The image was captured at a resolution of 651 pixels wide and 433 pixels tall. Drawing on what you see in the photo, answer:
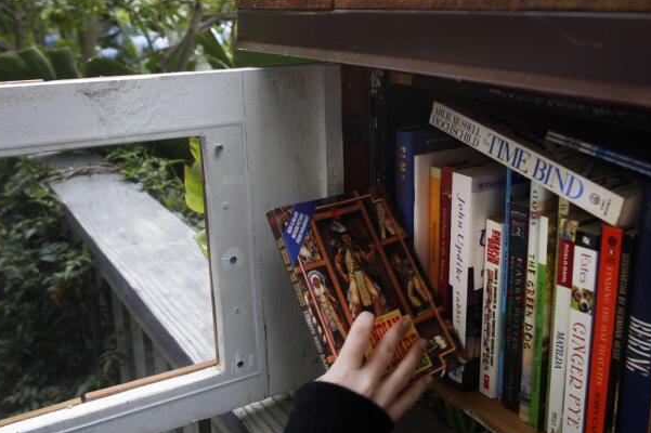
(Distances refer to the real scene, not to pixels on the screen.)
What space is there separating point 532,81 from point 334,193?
59 cm

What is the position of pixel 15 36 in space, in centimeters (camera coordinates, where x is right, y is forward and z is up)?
(-139, 307, 84)

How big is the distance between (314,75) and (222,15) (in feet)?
4.52

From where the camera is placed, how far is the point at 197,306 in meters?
1.40

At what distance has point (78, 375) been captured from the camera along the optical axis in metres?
2.00

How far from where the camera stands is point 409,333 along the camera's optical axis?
84 centimetres

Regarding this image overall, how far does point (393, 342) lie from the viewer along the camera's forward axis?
0.83m

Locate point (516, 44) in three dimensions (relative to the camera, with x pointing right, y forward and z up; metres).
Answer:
(0.14, 0.44, 0.13)

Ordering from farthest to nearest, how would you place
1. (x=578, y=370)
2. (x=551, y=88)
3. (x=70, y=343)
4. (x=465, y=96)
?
(x=70, y=343) > (x=465, y=96) > (x=578, y=370) > (x=551, y=88)

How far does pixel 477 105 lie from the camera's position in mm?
802

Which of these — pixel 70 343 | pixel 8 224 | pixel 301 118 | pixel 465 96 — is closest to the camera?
pixel 465 96

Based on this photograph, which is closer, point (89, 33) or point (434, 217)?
point (434, 217)

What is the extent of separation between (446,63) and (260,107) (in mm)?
452

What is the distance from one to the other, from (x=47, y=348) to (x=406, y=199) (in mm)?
1570

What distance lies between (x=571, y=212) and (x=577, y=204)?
4 centimetres

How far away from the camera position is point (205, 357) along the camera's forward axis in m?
1.15

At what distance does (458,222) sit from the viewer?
805 mm

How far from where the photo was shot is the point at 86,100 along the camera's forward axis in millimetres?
804

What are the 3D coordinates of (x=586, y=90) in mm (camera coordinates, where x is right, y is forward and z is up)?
(175, 390, 85)

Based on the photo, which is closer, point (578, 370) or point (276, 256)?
point (578, 370)

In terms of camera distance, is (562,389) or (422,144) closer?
(562,389)

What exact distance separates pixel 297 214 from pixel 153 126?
226 millimetres

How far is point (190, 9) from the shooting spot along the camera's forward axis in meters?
2.88
